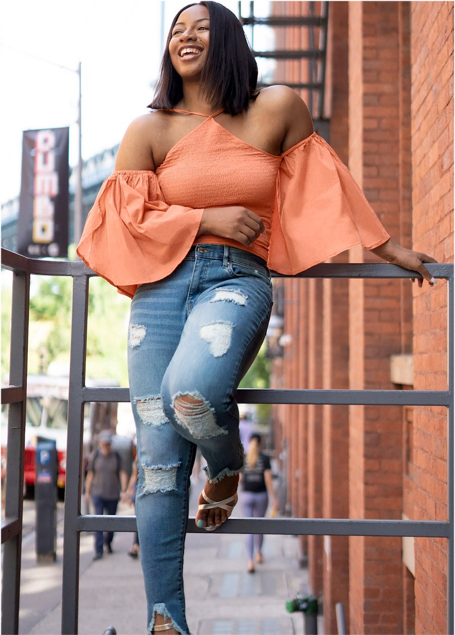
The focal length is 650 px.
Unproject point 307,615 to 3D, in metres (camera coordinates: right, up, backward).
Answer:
(0.64, -2.38, -5.17)

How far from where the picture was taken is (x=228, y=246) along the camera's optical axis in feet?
6.55

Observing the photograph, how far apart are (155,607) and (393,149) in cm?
441

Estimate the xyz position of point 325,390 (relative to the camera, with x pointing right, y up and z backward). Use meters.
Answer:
(0.32, -0.24, -2.14)

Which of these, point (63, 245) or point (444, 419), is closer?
point (444, 419)

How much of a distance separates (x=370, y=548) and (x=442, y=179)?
322 cm

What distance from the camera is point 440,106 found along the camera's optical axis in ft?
9.93

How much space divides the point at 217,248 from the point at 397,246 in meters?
0.63

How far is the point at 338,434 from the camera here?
23.6 feet

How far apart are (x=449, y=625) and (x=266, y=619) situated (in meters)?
5.59

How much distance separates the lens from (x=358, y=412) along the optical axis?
5.40m

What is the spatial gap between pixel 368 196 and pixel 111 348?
24.6m

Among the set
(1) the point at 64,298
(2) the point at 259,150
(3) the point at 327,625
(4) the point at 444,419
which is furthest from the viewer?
(1) the point at 64,298

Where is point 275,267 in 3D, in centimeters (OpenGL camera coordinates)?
(16, 17, -220)

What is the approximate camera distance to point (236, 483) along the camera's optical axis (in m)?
2.07

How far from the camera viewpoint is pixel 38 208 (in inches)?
466

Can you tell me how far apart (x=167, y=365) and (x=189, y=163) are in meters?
0.64

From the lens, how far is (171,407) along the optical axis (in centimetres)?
178

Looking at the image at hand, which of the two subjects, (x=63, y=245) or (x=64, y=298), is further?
(x=64, y=298)

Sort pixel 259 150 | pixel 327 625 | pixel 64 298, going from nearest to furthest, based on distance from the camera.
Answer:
1. pixel 259 150
2. pixel 327 625
3. pixel 64 298

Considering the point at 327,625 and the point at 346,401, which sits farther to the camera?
the point at 327,625

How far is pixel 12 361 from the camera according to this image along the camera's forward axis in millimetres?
2195

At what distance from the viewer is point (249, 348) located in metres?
1.89
